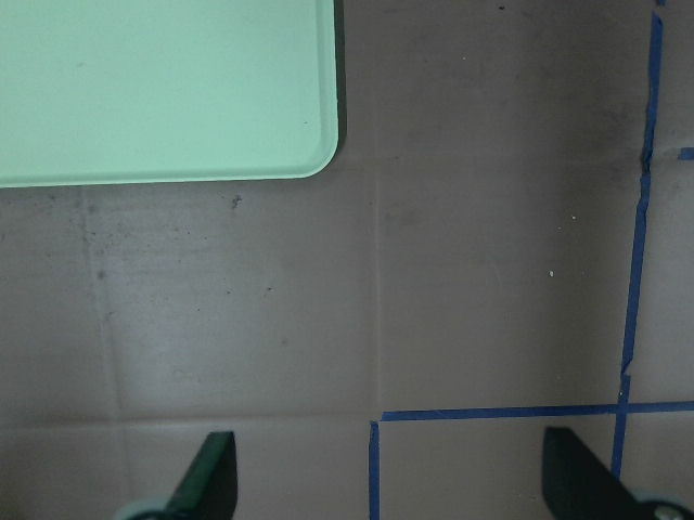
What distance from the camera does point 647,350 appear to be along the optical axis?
46.3 cm

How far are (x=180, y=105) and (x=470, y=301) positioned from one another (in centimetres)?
29.7

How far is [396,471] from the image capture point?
1.597ft

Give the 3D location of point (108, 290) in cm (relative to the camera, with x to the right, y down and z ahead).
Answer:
(-21.1, 2.6, 44.3)

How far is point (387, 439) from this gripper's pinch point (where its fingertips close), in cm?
33.8

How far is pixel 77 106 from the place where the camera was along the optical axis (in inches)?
16.03

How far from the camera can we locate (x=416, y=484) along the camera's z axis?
49.1 centimetres

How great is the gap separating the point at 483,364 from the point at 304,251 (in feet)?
0.637

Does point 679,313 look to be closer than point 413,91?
No

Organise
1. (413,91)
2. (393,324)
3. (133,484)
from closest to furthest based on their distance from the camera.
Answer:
(413,91)
(393,324)
(133,484)

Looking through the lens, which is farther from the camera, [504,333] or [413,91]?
[504,333]

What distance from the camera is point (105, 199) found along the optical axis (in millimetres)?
426

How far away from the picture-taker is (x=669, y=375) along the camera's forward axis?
0.469m

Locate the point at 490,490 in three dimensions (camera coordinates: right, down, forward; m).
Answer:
(0.140, 0.225, 0.493)

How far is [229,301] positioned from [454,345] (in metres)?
0.207

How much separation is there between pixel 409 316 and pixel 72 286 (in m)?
0.299

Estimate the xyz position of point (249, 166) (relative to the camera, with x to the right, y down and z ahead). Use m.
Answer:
(-0.082, -0.080, 0.420)

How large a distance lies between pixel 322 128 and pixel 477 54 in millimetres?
138

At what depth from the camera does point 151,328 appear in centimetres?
45.1

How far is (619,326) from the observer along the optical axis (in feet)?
1.500

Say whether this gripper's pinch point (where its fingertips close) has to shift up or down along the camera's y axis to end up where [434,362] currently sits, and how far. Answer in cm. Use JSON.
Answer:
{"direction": "down", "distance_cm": 3.5}

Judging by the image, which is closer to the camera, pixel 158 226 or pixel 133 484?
pixel 158 226

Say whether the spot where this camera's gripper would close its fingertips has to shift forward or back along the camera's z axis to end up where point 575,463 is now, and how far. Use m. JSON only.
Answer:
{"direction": "back", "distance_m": 0.036}

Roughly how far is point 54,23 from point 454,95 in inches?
12.70

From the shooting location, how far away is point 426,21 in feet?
1.310

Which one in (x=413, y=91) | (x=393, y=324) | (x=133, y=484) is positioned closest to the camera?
(x=413, y=91)

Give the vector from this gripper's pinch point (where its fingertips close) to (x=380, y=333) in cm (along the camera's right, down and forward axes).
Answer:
(1.6, 0.7, 29.5)
